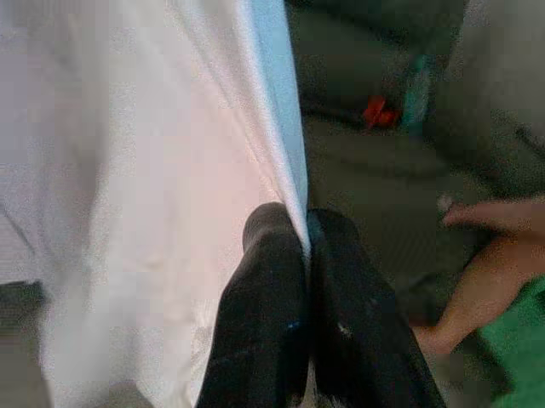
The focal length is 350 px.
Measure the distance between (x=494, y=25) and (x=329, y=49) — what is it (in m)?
0.452

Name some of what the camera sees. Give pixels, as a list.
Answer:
- white garment (146, 170)

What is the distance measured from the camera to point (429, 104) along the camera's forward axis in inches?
38.99

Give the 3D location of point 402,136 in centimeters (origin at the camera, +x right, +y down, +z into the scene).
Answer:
(34.1, -18.1, 90.8)

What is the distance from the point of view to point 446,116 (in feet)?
3.134

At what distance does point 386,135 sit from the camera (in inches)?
34.72

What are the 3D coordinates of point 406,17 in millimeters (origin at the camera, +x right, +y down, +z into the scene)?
(362, -511, 924)

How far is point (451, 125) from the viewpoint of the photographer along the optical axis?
3.097 feet

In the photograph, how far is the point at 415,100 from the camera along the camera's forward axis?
3.173 ft

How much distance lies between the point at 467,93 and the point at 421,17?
248mm

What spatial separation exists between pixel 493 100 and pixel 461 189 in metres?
0.298

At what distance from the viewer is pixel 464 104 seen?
916mm

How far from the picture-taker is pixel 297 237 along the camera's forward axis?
0.074m

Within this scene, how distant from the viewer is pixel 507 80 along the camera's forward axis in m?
0.891

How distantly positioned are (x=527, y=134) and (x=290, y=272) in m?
0.996
